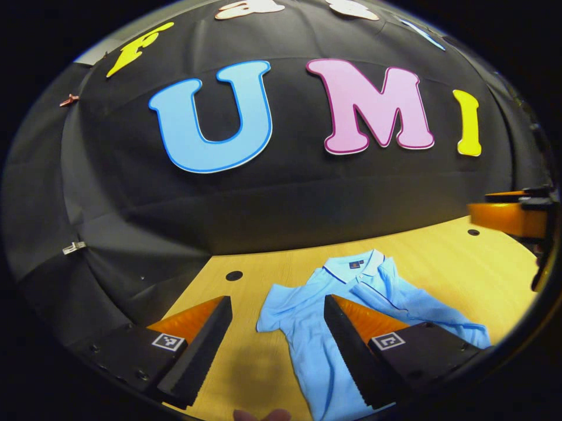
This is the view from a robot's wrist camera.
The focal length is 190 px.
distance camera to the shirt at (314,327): 12 inches
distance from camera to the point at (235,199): 19 inches
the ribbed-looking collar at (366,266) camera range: 17 inches
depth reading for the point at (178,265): 22 inches
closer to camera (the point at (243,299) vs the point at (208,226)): The point at (243,299)
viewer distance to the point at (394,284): 13 inches
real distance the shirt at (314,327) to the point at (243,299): 8 inches
